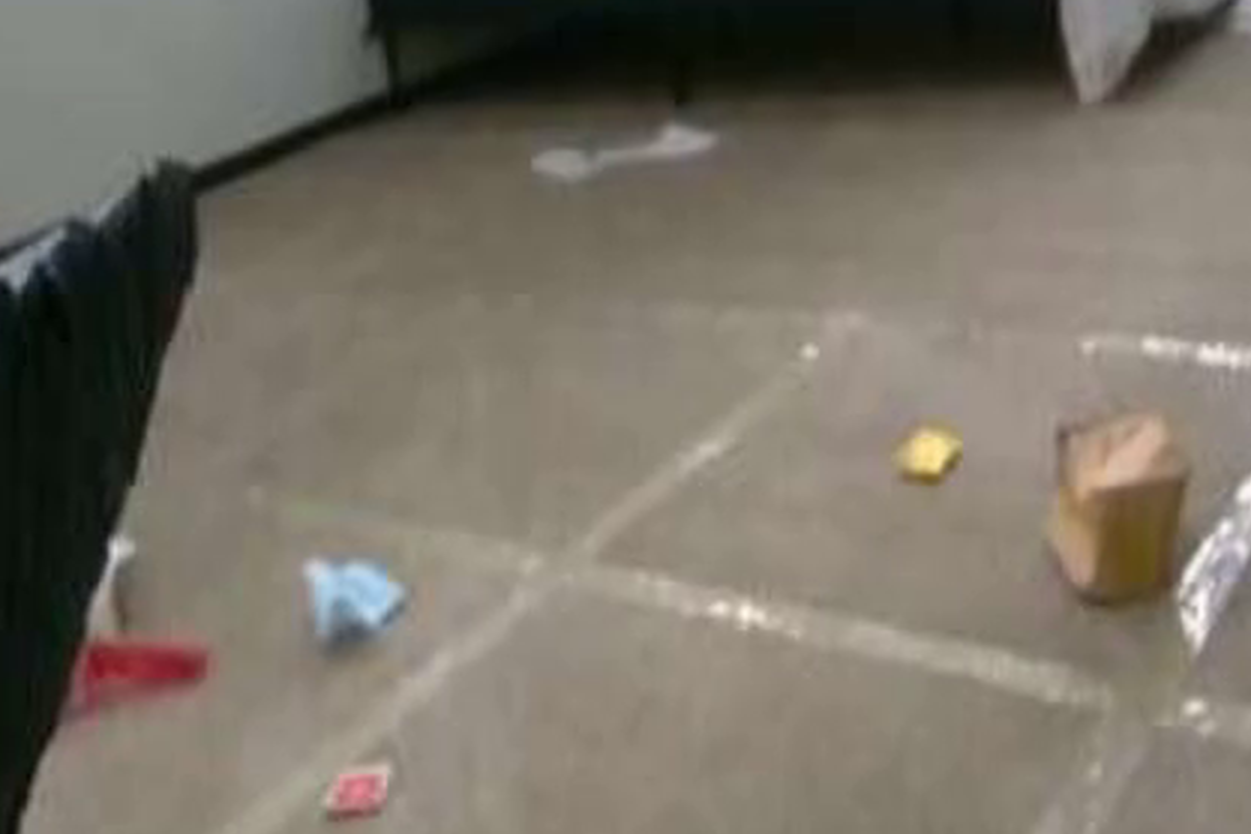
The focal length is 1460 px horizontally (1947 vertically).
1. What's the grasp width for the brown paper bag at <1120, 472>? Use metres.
About 0.10 metres
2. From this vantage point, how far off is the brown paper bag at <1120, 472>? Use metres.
About 1.25 metres
